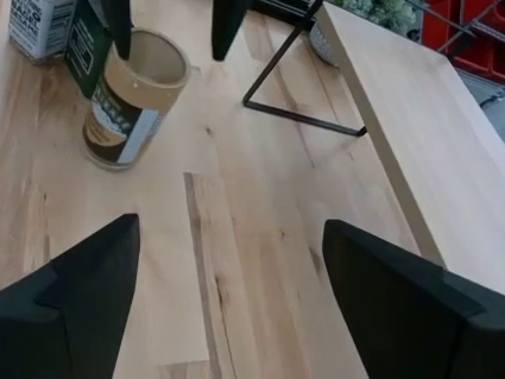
> Rotating the image by a half turn, which half holds the tan cylinder at (141,83), left or right?
Right
> If the photo were rotated a quarter turn clockwise, would the tan cylinder at (141,83) end up nearer the bottom or top?
Top
